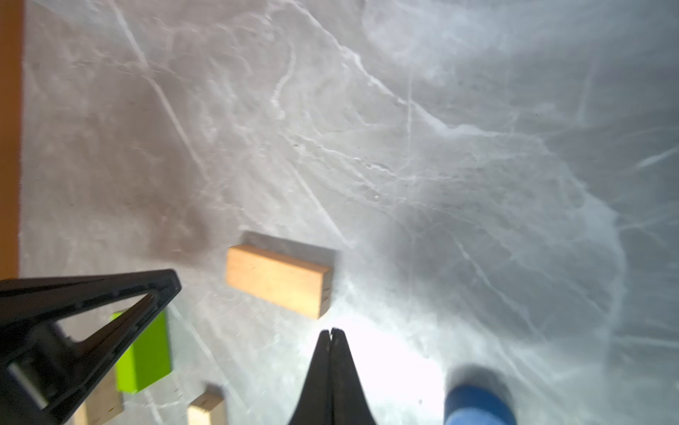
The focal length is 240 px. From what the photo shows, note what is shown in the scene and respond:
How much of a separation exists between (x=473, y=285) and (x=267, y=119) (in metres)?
0.157

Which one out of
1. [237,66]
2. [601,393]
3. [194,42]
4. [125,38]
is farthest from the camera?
[125,38]

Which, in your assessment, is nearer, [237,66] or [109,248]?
[237,66]

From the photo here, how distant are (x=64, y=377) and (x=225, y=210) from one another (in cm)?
11.6

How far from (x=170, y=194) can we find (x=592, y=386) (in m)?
0.292

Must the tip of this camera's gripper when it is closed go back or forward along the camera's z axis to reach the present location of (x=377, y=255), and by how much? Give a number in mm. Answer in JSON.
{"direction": "forward", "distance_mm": 39}

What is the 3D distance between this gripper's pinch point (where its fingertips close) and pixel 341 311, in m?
0.049

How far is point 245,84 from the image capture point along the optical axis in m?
0.179

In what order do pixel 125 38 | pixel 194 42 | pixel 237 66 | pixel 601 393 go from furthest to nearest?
1. pixel 125 38
2. pixel 194 42
3. pixel 237 66
4. pixel 601 393

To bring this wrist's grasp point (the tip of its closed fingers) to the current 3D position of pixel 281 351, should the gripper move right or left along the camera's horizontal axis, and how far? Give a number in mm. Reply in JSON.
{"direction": "left", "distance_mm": 33}

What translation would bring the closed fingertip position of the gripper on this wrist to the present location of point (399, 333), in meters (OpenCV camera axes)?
(0.037, 0.013, 0.033)

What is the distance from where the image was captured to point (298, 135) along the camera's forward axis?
15.7cm

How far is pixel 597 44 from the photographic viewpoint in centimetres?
9.5

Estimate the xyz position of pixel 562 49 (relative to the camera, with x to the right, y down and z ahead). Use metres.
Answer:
(0.096, -0.061, 0.099)

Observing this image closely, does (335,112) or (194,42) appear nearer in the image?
(335,112)

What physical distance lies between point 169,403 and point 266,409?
12.2 centimetres

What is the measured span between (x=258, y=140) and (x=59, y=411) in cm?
17.2

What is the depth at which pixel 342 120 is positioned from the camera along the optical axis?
0.470 feet

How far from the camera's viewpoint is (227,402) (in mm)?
186

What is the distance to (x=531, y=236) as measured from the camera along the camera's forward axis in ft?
0.339

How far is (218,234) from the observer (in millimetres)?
191

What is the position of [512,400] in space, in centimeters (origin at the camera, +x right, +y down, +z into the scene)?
(8.1, 8.1, 10.6)

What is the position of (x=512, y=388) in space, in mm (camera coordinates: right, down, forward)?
(81, 76, 106)

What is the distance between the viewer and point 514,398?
0.346ft

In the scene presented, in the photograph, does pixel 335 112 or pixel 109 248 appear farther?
pixel 109 248

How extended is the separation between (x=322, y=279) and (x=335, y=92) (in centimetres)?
10.5

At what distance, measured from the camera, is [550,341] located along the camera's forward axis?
100mm
